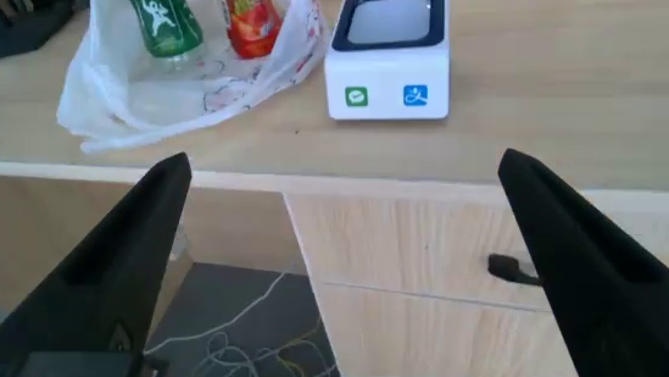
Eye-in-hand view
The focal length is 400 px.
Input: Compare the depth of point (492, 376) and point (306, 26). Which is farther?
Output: point (492, 376)
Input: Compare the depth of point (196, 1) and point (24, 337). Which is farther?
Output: point (196, 1)
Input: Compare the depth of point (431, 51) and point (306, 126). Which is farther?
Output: point (306, 126)
